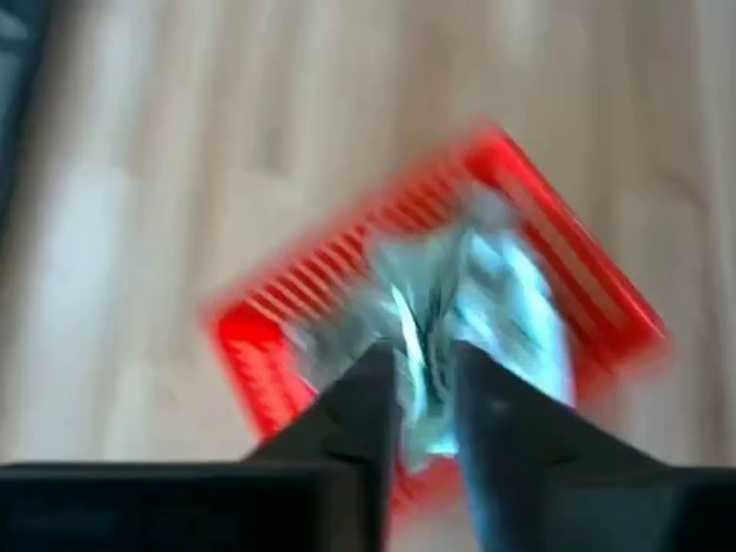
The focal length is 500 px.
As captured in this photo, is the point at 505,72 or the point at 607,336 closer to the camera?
the point at 607,336

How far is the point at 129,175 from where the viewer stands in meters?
0.316

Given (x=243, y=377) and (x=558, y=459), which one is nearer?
(x=558, y=459)

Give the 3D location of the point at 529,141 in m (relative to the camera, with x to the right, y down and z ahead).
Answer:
(0.087, -0.072, 0.264)

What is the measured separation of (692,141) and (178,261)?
0.284m

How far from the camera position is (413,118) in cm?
28.3

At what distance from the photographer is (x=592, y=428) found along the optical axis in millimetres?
67

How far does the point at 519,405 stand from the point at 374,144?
0.230m

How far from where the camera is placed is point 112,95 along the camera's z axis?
1.102ft

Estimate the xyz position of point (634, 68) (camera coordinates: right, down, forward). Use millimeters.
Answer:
(143, -111, 261)

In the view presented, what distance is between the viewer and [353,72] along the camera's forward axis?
300 mm

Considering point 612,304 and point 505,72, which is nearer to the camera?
point 612,304

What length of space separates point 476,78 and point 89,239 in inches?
9.87

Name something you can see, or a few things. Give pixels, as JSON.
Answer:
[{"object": "pale packet", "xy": [423, 414]}, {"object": "small red plastic mesh basket", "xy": [584, 279]}]

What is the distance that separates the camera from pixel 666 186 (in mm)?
242

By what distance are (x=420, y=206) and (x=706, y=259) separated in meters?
0.138

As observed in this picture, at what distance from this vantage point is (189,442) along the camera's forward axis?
0.861ft

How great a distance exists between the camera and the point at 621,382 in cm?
22.4
